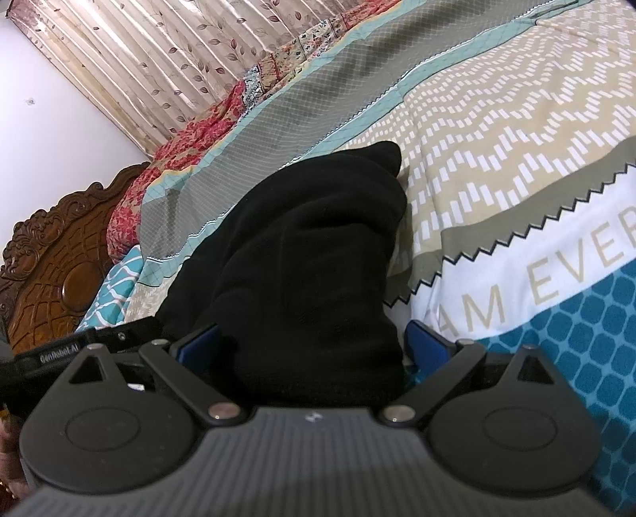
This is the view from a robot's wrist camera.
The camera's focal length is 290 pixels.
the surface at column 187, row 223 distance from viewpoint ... 0.768 m
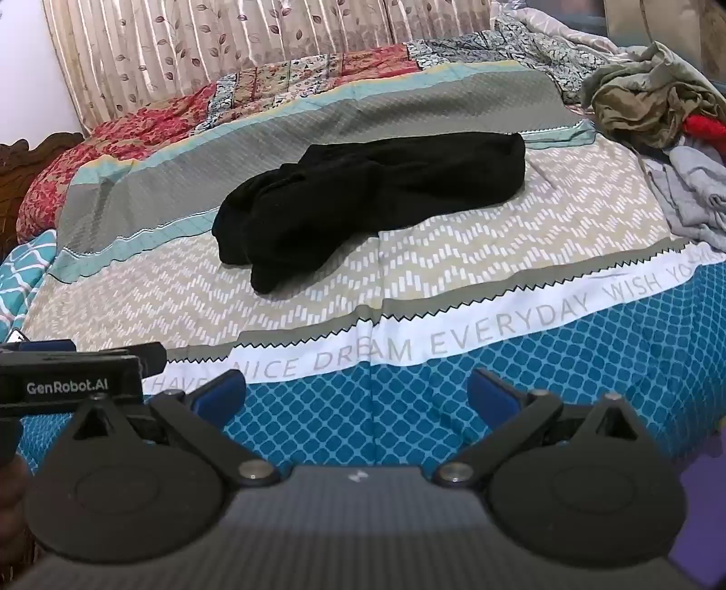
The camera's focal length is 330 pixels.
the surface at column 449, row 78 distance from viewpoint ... 0.593 m
